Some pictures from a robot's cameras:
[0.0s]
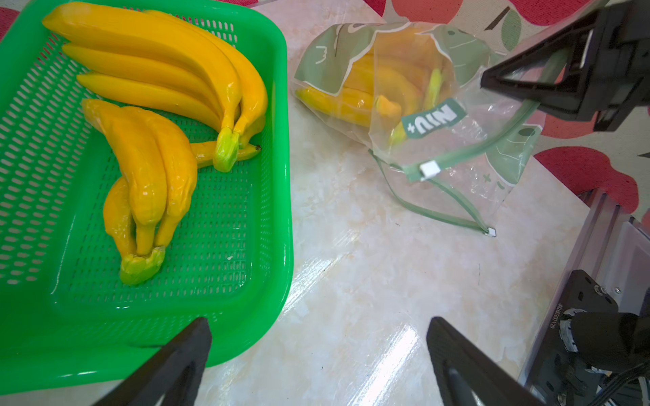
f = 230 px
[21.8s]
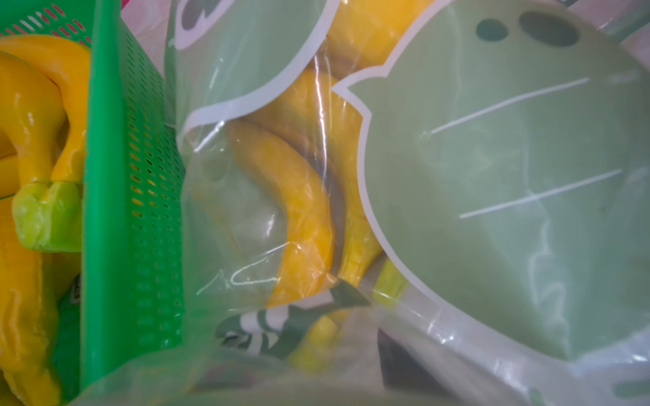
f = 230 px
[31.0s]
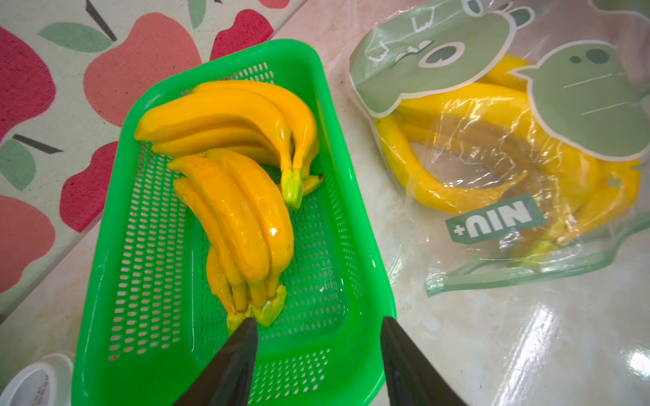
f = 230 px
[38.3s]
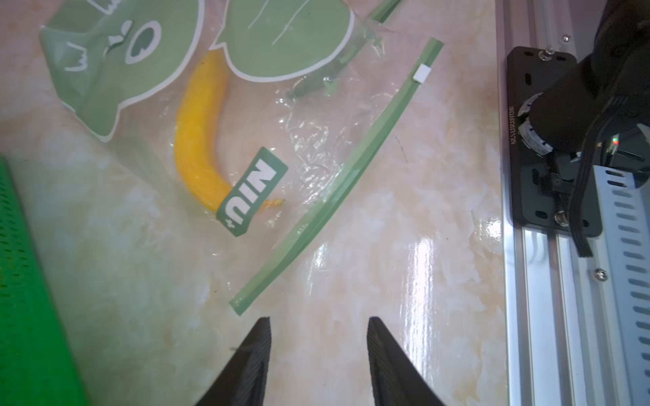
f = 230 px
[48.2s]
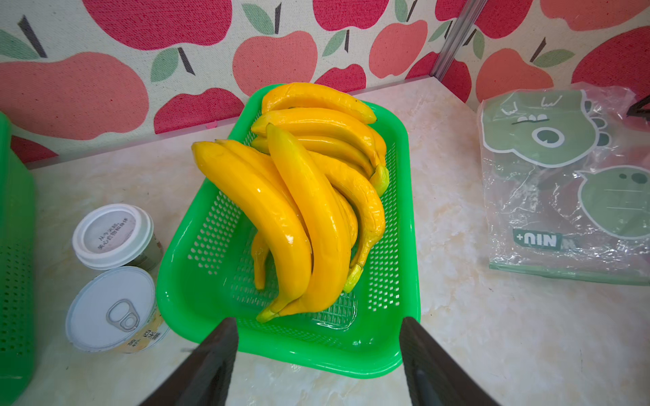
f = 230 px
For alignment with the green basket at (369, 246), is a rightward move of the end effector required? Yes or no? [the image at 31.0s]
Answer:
yes
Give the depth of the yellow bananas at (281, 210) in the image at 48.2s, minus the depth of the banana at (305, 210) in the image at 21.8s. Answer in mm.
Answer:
77
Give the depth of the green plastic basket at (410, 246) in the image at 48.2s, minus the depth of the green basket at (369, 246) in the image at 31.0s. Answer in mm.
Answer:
94
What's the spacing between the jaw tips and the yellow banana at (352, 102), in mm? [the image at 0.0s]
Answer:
274
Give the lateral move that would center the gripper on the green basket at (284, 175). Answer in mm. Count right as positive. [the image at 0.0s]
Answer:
-36
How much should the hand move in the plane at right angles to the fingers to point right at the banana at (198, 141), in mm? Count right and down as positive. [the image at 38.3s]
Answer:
[-114, -38]
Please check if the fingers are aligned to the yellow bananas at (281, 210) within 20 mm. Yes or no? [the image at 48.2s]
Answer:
no
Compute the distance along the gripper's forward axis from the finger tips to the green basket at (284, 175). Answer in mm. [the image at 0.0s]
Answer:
141
